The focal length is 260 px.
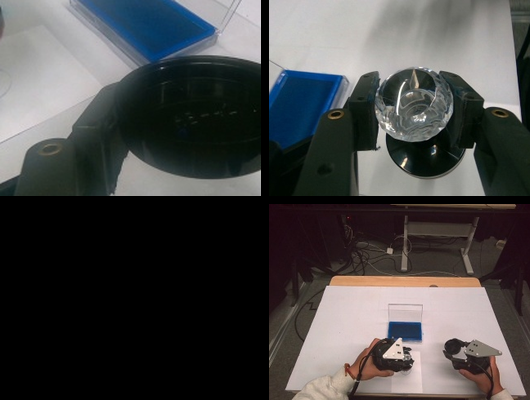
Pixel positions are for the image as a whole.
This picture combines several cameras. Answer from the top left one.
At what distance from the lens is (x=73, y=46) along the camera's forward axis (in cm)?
24.4

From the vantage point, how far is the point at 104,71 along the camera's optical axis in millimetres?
223

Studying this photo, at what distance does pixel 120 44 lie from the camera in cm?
23.7

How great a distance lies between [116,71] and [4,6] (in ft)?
0.476

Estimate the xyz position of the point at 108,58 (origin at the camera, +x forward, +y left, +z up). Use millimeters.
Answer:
(235, 18, 35)

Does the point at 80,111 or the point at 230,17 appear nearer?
the point at 80,111

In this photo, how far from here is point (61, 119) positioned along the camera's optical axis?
19.0 centimetres

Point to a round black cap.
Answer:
(206, 114)

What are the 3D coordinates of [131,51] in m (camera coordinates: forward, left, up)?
(0.226, -0.002, 0.040)

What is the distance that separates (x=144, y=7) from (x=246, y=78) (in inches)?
8.11

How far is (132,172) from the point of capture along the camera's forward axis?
6.41 inches

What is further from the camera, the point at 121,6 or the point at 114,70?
the point at 121,6

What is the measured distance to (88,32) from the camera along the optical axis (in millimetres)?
260

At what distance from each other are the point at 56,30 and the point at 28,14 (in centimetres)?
3.8

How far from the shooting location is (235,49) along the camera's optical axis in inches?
9.81

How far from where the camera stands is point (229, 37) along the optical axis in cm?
26.3

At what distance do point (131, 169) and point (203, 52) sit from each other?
0.457 feet
